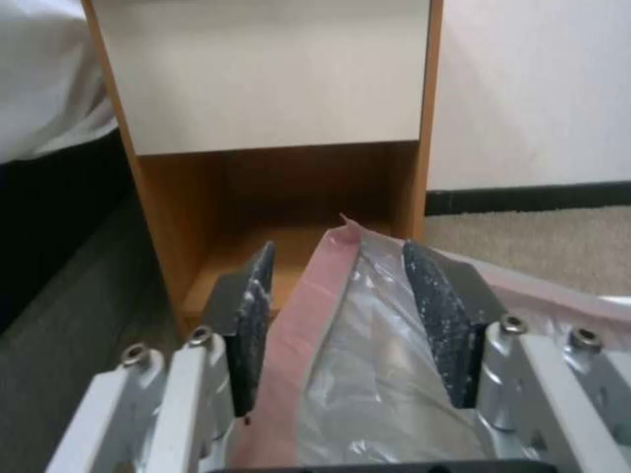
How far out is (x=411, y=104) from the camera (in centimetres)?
37.6

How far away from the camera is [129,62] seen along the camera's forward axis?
38.1 centimetres

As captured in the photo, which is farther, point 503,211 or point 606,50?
point 503,211

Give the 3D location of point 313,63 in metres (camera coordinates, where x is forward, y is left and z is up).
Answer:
(0.355, 0.001, 0.147)

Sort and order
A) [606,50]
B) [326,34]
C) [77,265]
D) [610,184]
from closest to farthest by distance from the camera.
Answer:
[326,34]
[77,265]
[606,50]
[610,184]

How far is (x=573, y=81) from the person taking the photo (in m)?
0.626

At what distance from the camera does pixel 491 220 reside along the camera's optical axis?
762 millimetres

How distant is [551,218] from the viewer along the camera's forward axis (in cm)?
74.5

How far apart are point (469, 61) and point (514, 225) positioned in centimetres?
30.9

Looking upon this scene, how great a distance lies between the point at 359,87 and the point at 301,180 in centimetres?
40.4

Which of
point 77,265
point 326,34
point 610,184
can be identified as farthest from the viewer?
point 610,184

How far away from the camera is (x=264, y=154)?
0.726 meters

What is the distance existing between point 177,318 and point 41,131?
11.27 inches

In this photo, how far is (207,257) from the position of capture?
0.638 meters

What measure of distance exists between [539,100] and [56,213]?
2.780 ft

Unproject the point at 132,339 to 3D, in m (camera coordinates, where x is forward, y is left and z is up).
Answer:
(0.585, 0.333, -0.137)

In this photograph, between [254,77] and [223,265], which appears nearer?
[254,77]

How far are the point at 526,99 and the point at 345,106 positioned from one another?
494 millimetres

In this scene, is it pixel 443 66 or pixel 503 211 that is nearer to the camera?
pixel 443 66

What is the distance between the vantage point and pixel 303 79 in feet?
1.196

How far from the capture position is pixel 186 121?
40.8 cm

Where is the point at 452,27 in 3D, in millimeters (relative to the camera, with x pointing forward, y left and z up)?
(604, -260, 302)

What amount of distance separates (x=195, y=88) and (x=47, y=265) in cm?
25.3
